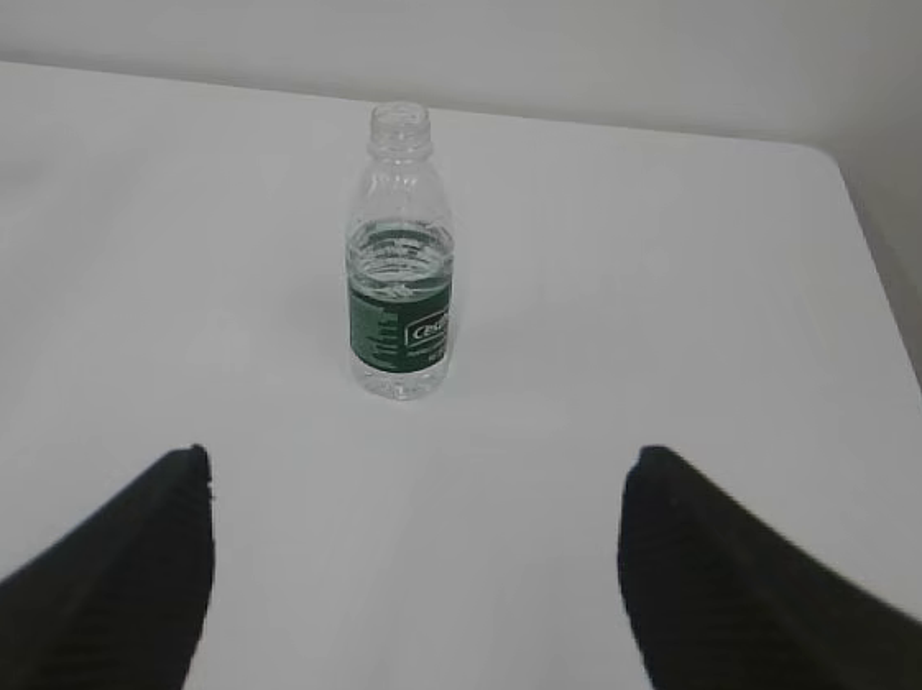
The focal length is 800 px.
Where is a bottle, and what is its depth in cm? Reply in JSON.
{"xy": [401, 240], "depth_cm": 42.0}
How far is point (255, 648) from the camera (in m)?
0.37
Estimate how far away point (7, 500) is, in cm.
42.4
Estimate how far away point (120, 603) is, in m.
0.09
